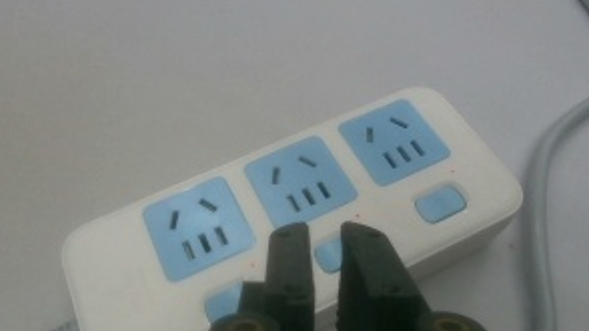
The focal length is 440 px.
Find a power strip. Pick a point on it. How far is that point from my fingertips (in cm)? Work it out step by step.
Where the fingertips would meet: at (320, 254), depth ≈ 11.2 cm
Power strip: at (393, 169), depth ≈ 16.8 cm
Ahead = object depth − fingertip depth = 16.8 − 11.2 = 5.6 cm
Right of the fingertips ≈ 3.3 cm
Down from the fingertips ≈ -2.9 cm
Distance = √(ahead² + right² + down²) = √(5.6² + 3.3² + (-2.9)²) = 7.1 cm
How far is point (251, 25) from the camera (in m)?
0.249
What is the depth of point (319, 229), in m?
0.157
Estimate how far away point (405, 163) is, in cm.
16.9
